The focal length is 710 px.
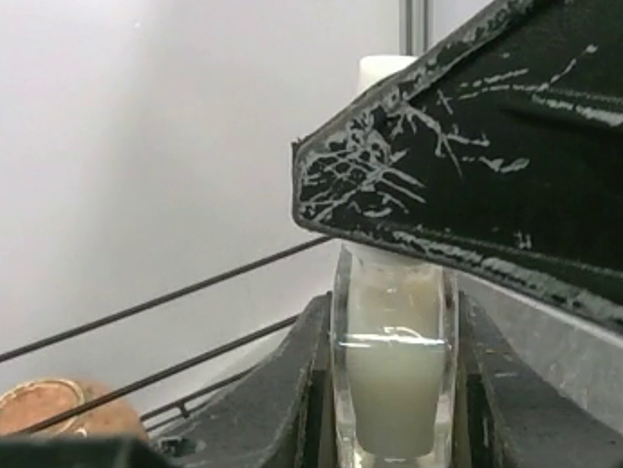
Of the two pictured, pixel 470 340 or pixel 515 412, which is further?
pixel 470 340

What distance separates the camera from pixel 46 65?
0.578 metres

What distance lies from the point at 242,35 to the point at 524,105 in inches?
25.27

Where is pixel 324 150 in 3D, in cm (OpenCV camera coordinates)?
(0.2, -1.3, 10.8)

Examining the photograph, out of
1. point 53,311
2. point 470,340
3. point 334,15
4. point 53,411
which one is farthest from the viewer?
point 334,15

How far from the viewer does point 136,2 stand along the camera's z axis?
611mm

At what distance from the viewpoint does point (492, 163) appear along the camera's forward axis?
0.092 m

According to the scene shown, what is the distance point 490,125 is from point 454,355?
0.139 feet

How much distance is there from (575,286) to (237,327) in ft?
2.496

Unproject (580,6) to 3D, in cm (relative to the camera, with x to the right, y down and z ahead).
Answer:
(3.2, -2.7, 8.0)

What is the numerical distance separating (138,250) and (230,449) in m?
0.640

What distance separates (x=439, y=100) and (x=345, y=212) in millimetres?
23

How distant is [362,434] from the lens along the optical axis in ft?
0.390

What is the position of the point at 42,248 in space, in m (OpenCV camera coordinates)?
(-0.223, 0.012, 0.629)

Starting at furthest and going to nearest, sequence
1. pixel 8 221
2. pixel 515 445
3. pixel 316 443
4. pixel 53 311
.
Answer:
1. pixel 53 311
2. pixel 8 221
3. pixel 316 443
4. pixel 515 445

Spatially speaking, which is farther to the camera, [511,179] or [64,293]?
[64,293]

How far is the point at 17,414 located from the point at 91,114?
24.7 cm

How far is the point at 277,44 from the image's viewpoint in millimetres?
730

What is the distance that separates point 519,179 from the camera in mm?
91

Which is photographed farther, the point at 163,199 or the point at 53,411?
the point at 163,199

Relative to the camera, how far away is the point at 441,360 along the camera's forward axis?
0.112 m

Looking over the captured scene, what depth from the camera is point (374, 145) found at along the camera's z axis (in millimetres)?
102

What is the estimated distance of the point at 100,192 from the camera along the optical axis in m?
0.649
